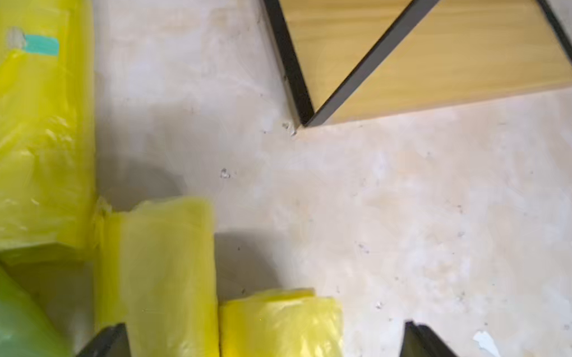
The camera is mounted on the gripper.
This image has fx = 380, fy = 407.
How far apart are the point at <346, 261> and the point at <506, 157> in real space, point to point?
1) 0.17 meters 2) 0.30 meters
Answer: 1) 0.17 meters
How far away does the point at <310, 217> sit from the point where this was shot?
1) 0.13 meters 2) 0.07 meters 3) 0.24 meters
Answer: 3) 0.24 meters
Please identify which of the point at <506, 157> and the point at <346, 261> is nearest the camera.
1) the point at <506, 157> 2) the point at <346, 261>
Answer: 2) the point at <346, 261>
